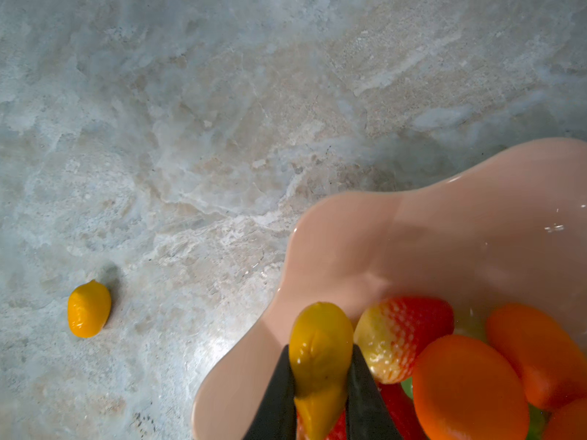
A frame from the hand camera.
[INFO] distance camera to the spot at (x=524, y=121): 0.142 m
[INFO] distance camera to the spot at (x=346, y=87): 0.173 m
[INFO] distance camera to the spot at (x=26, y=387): 0.228 m
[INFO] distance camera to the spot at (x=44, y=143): 0.242 m
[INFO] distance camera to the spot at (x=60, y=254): 0.229 m
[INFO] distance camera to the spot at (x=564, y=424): 0.081 m
